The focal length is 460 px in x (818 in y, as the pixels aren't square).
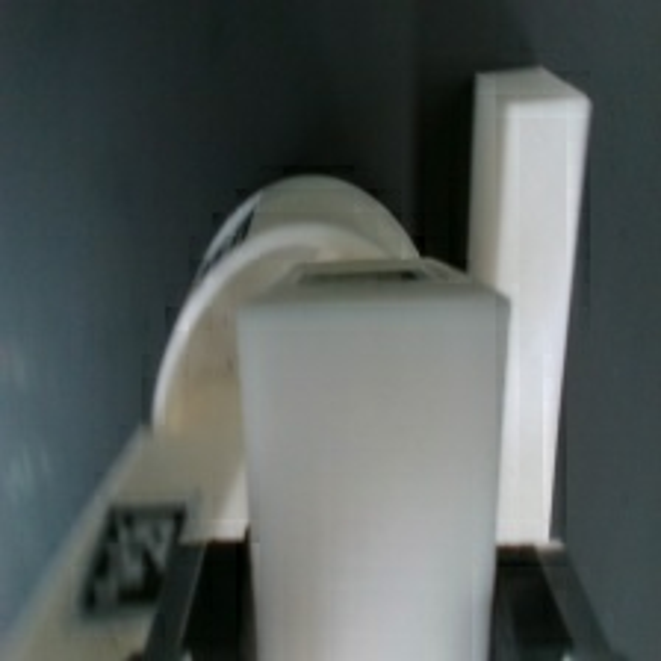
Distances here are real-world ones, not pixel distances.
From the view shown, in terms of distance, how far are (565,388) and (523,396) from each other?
44 millimetres

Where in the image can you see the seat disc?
(261, 252)

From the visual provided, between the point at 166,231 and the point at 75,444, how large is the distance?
6.2 cm

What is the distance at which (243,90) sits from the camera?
144 mm

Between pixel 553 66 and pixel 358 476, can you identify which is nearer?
pixel 358 476

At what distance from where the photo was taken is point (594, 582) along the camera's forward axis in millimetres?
190

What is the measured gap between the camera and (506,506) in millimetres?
144

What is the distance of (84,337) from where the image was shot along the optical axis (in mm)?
163

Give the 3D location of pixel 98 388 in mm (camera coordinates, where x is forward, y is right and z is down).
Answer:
(168, -85, 13)

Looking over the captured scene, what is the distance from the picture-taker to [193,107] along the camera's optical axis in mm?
145

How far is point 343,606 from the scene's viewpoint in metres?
0.074

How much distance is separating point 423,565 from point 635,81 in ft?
0.401

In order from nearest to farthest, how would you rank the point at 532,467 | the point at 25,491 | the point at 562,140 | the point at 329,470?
the point at 329,470
the point at 562,140
the point at 532,467
the point at 25,491

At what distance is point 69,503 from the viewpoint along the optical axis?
180 millimetres

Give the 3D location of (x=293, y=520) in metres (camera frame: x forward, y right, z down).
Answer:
(0.073, -0.007, 0.017)

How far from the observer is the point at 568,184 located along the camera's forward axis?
0.393 ft

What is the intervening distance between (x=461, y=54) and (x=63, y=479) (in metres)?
0.166
